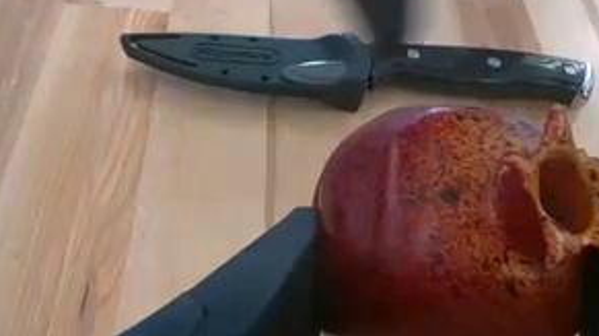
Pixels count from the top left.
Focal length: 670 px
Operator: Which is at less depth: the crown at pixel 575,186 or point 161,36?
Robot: It looks like the crown at pixel 575,186 is nearer.
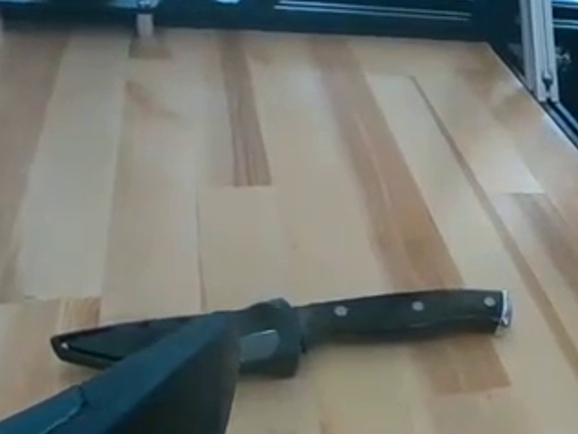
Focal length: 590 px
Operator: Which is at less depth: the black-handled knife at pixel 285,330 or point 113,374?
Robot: It looks like point 113,374 is nearer.
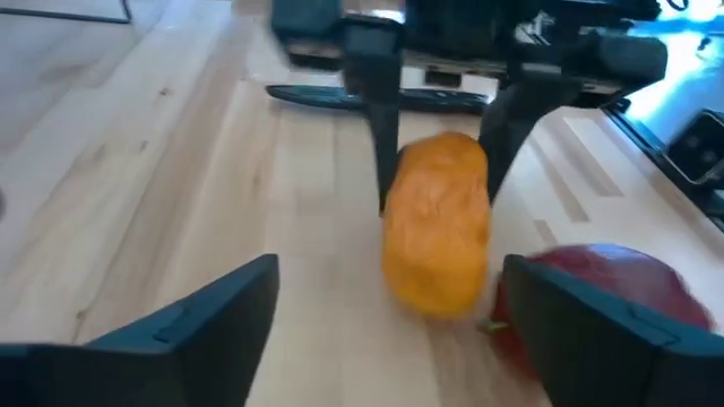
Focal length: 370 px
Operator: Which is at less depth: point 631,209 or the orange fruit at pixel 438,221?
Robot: It looks like the orange fruit at pixel 438,221 is nearer.
